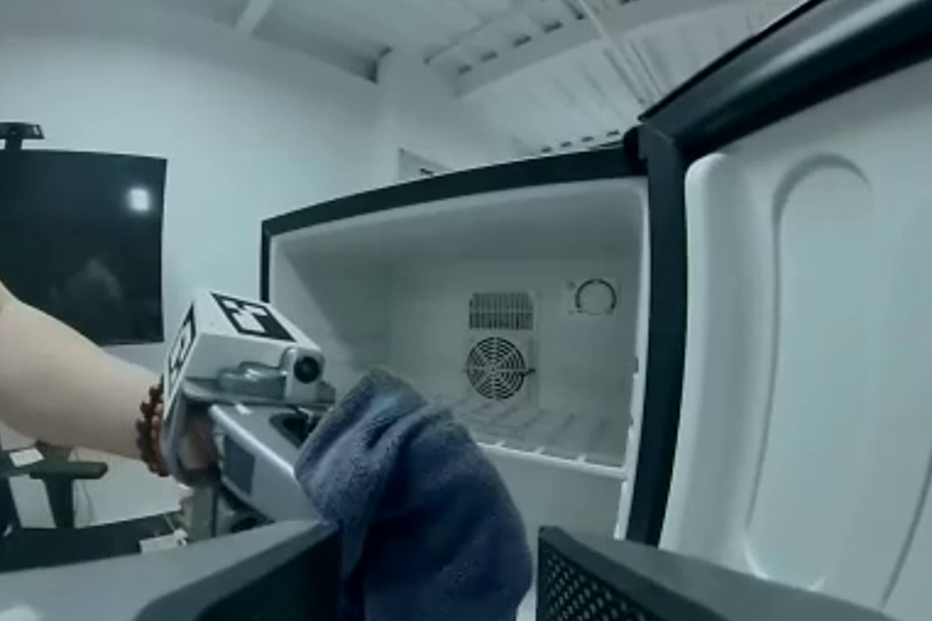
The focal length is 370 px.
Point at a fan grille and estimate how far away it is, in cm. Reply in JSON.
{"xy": [495, 365], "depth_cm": 46.9}
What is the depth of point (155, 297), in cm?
118.7
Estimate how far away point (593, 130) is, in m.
3.112
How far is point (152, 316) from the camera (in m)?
1.186
